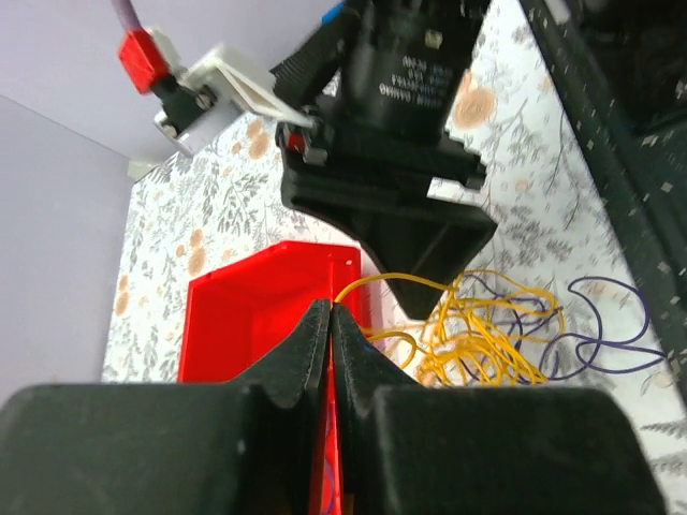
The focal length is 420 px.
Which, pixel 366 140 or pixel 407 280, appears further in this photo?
pixel 407 280

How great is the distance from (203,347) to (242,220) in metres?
0.192

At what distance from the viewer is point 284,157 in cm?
18.1

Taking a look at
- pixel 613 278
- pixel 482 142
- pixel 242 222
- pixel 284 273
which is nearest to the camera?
pixel 613 278

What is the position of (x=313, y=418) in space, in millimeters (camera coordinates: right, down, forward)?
(-2, 18, 49)

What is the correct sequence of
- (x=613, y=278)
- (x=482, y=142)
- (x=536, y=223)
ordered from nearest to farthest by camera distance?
1. (x=613, y=278)
2. (x=536, y=223)
3. (x=482, y=142)

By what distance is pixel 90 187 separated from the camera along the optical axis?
76.2 cm

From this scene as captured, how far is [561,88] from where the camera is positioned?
333 mm

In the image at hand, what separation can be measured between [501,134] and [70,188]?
712 mm

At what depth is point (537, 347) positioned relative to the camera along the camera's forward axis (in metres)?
0.286

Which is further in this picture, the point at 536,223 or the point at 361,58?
the point at 536,223

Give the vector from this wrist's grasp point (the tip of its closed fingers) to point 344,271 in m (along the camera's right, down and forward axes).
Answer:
(0.009, -0.009, 0.215)

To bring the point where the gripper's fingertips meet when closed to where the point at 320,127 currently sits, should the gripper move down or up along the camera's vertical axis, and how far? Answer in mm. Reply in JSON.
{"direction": "up", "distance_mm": 74}

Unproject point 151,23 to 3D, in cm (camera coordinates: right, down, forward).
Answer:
(-25.0, -32.5, 56.8)

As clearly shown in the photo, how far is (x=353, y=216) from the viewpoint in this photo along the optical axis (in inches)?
7.46

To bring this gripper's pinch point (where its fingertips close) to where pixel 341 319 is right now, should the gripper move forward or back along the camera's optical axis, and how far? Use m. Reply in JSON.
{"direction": "back", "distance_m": 0.027}

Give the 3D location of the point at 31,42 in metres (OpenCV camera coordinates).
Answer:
(-0.434, -0.314, 0.596)

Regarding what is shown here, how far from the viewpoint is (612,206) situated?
286 millimetres

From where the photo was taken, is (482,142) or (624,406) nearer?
(624,406)

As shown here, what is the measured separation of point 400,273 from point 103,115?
0.721 m

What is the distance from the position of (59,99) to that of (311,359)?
0.811 metres

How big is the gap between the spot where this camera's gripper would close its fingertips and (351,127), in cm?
8.2

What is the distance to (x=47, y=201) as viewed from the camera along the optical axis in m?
0.691

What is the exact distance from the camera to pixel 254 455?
0.032 meters

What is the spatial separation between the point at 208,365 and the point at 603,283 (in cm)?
34.4

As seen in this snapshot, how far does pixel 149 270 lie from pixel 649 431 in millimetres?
643

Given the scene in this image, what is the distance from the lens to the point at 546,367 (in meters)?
0.279
